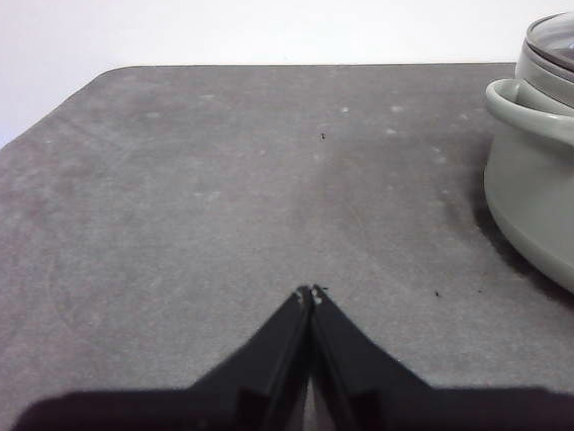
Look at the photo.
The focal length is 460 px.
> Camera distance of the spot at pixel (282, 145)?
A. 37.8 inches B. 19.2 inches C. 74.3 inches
B.
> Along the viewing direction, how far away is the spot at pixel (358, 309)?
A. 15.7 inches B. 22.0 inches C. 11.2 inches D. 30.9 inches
C.
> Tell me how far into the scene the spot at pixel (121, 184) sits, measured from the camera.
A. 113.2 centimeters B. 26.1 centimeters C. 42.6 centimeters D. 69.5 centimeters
C.
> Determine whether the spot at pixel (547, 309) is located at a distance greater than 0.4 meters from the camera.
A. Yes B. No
B.
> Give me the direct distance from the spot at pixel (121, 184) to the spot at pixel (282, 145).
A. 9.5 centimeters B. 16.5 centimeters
B.
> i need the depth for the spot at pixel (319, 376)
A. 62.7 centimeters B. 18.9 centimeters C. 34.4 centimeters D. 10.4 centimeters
D.
